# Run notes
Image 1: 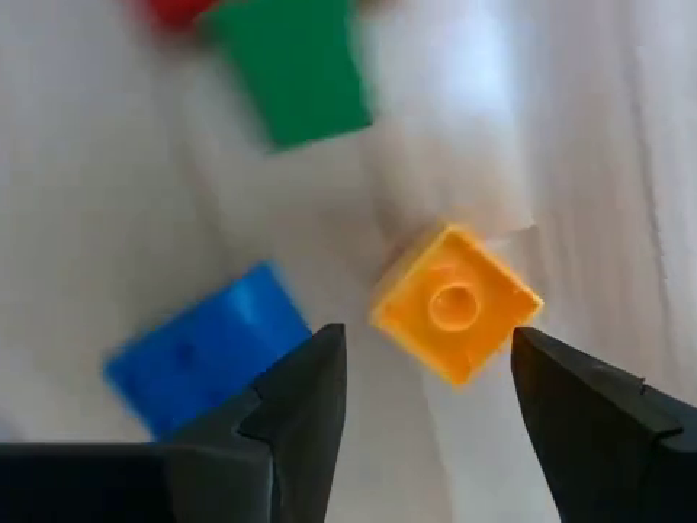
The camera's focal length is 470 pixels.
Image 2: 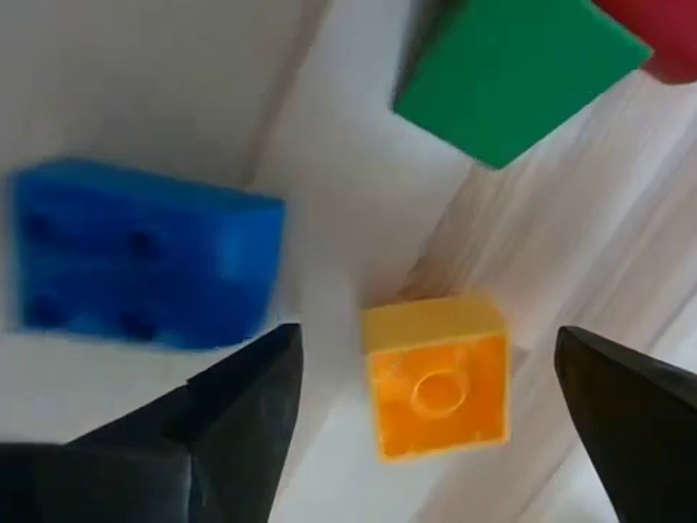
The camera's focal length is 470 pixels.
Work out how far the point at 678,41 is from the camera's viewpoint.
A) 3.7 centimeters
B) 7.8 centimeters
B) 7.8 centimeters
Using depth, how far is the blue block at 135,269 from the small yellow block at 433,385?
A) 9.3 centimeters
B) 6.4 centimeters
B) 6.4 centimeters
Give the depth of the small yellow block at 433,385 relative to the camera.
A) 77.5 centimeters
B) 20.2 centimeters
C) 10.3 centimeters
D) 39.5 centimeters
C) 10.3 centimeters
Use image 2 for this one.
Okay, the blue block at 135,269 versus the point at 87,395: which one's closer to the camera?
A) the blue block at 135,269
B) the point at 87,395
A) the blue block at 135,269
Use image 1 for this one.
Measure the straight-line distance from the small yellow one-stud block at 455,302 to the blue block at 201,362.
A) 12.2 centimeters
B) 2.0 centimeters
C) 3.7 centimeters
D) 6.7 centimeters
D) 6.7 centimeters
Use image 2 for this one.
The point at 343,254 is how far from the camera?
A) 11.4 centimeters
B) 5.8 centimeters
A) 11.4 centimeters
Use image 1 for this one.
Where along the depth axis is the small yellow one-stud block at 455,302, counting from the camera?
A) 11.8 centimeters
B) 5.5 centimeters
A) 11.8 centimeters
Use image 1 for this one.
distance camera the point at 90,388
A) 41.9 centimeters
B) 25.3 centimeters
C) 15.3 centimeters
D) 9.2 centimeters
C) 15.3 centimeters
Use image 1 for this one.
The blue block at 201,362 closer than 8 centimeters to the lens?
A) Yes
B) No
B) No
